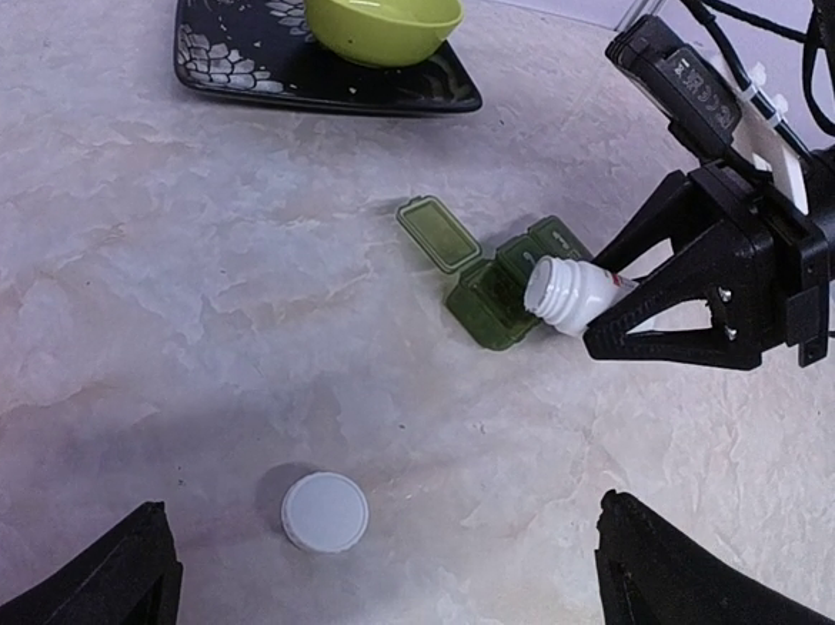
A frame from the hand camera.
Determine which of the black patterned tray at x=246, y=46 and the white cap at x=326, y=507 is closer to the gripper's fingertips and name it. the white cap
For moving the black patterned tray at x=246, y=46 to the white bottle, state the direction in the image: up or down. down
Tell me: does a rightward step of the gripper take it toward the white bottle? True or false? true
So to get the black patterned tray at x=246, y=46 to the white bottle, are we moving it closer to the camera or farther from the camera? closer
